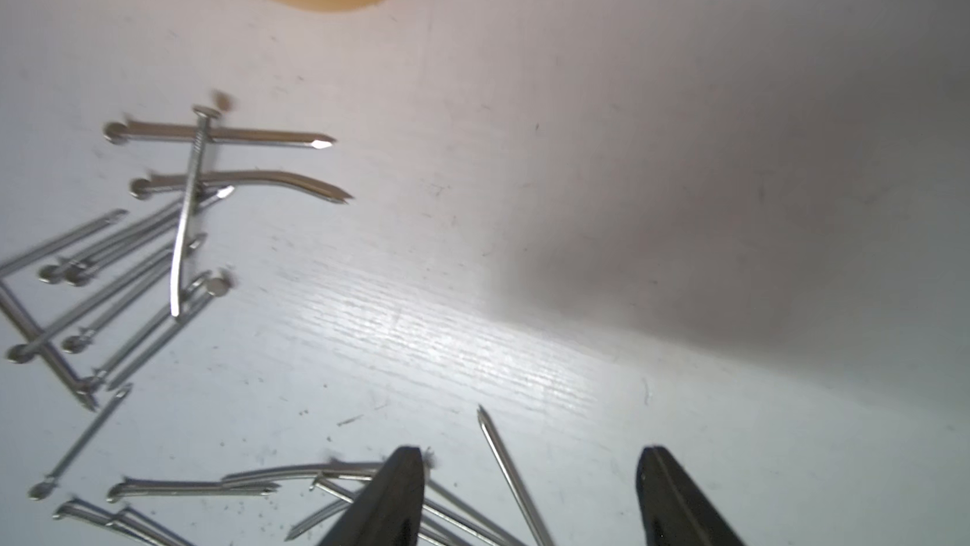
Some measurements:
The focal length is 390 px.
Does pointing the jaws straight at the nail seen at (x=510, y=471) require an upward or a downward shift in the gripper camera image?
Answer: down
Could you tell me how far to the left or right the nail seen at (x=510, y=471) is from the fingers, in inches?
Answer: 0.3 inches to the left
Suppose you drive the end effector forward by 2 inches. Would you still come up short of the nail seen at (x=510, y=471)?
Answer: no
